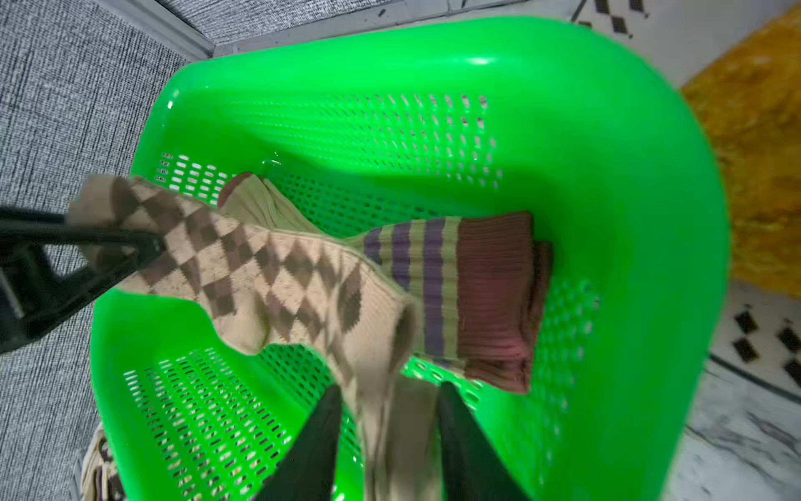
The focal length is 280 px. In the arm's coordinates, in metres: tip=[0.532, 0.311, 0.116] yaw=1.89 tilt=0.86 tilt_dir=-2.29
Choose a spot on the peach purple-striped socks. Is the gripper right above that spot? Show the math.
Peach purple-striped socks: pixel (489, 295)
Spot straight below the gripper: (458, 371)
Offset right in the image ≈ 0.022 m
Offset up in the image ≈ 0.037 m
Image right, in the arm's axes = (cos(yaw), sin(yaw)) = (cos(1.89), sin(1.89)) = (-0.314, 0.949)
Image up, in the arm's axes = (-sin(yaw), cos(yaw)) = (-0.949, -0.314)
Move = offset right · image right + offset up · image up = 0.022 · (-0.314, 0.949) + 0.037 · (-0.949, -0.314) = (-0.042, 0.009) m
Target = tip + move = (0.532, 0.311) + (-0.042, 0.009) = (0.490, 0.320) m
Distance to move = √((-0.042)² + 0.009²) = 0.043 m
Lined up (within 0.02 m)? 0.043 ≥ 0.02, so no
